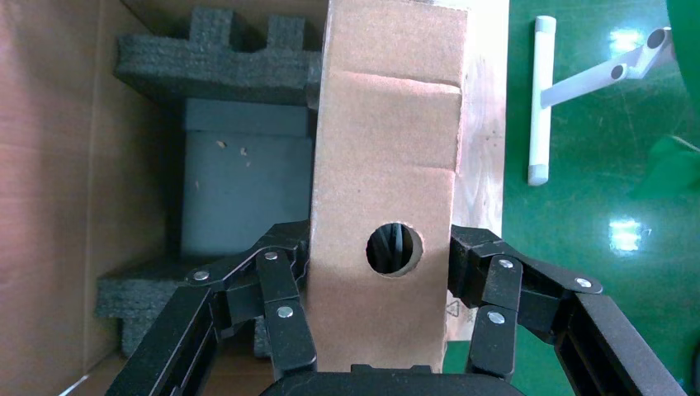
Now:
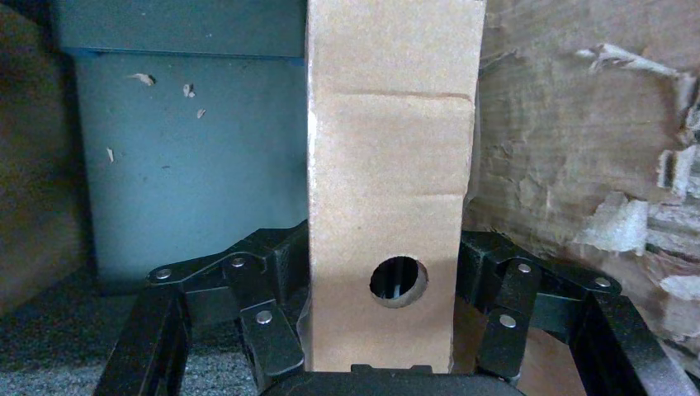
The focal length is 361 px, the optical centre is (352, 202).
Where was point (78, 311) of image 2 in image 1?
[171, 269]
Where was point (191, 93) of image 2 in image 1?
[244, 153]
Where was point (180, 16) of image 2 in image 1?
[243, 114]
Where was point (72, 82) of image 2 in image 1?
[183, 145]
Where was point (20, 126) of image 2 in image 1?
[154, 167]
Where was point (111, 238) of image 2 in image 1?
[190, 232]
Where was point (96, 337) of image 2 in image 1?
[185, 278]
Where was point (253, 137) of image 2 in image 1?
[277, 179]
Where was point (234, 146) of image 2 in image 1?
[265, 183]
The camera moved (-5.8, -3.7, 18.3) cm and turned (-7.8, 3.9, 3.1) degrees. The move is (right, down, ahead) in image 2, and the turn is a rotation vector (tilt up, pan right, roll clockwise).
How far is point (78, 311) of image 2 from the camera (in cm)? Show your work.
In image 1: (171, 269)
Lens distortion: small
Without the rotation = (171, 269) rotated by (7.8, -3.9, -3.1) degrees = (145, 231)
Shift in y = 231 - 311 = -80 px
Pixels from centre = 231 - 202 = 29 px
Depth = (focal length * move down - pixels from centre * move ahead) / shift = (361 * (-3.7) - 29 * 18.3) / (-80) = (-1335.7 - 530.7) / (-80) = -1866.4 / (-80) = 23.3 cm
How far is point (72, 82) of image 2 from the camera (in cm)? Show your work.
In image 1: (183, 145)
Lens distortion: small
Without the rotation = (183, 145) rotated by (7.8, -3.9, -3.1) degrees = (142, 101)
Shift in x = 142 - 72 = 70 px
Pixels from centre = 142 - 352 = -210 px
Depth = (focal length * move right - pixels from centre * move ahead) / shift = (361 * (-5.8) - (-210) * 18.3) / 70 = (-2093.8 - (-3843)) / 70 = 1749.2 / 70 = 25.0 cm
